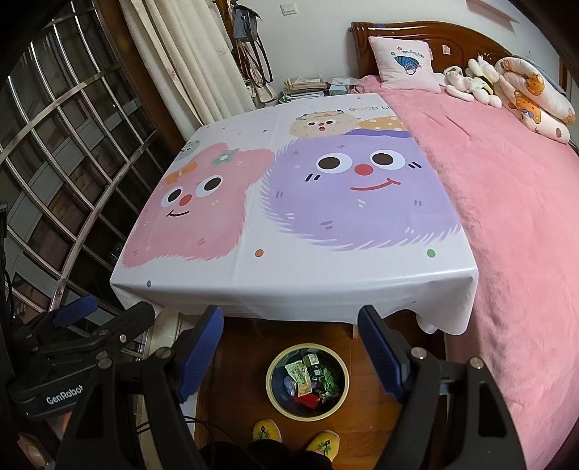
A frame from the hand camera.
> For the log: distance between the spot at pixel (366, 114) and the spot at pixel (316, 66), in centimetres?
About 104.4 centimetres.
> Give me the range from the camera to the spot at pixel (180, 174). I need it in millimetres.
About 523 millimetres.
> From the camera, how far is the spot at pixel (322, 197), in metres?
About 0.337 metres.
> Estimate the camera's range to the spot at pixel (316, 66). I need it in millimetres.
About 1079 millimetres.
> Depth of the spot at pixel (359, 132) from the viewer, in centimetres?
About 42.4 centimetres.
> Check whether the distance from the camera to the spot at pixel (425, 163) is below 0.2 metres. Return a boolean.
False
